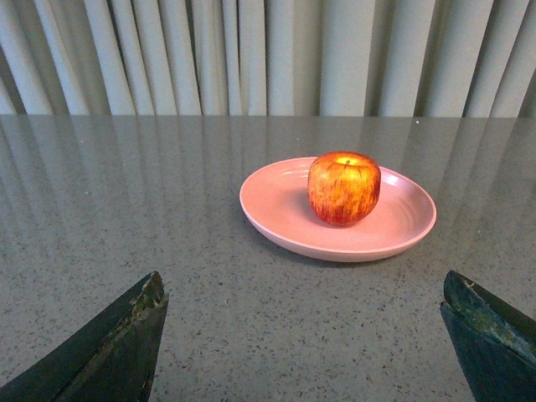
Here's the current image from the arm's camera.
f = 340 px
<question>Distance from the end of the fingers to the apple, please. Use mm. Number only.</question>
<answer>202</answer>
